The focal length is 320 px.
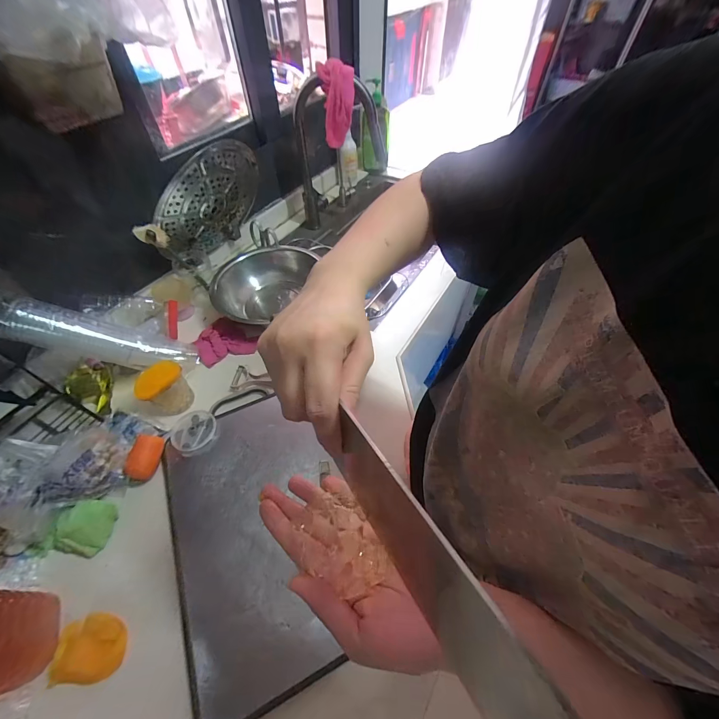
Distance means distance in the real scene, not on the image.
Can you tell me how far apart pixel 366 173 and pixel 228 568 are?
143.1cm

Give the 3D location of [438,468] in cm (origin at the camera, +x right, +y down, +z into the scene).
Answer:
(8.9, 12.3, 36.5)

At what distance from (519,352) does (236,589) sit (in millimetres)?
515

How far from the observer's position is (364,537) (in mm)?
249

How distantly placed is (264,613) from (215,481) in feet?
0.707

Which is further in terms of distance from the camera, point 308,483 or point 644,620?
point 308,483

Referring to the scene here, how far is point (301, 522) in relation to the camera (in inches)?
10.23

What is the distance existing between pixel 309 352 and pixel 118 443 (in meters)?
0.551

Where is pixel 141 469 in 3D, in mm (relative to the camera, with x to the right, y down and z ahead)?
(-371, 188, 550)

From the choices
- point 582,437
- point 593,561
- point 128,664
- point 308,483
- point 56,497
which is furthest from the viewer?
point 56,497

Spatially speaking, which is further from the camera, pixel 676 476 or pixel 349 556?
pixel 349 556

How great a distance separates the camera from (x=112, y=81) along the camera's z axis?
53.7 centimetres

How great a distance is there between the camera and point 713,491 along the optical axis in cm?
16.5

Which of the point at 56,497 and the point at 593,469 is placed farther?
the point at 56,497

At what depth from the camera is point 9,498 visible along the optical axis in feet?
1.398

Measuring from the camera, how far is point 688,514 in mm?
171

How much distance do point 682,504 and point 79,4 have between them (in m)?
0.889

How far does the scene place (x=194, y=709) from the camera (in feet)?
1.308

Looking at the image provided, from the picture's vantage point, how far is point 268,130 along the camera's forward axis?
107.1cm

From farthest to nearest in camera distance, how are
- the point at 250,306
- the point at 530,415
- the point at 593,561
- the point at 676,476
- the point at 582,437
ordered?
the point at 250,306
the point at 530,415
the point at 582,437
the point at 593,561
the point at 676,476

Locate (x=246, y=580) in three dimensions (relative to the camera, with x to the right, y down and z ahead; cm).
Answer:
(-17.0, 33.1, 48.4)

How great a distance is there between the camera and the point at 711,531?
0.540 ft

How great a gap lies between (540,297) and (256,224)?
2.771 feet
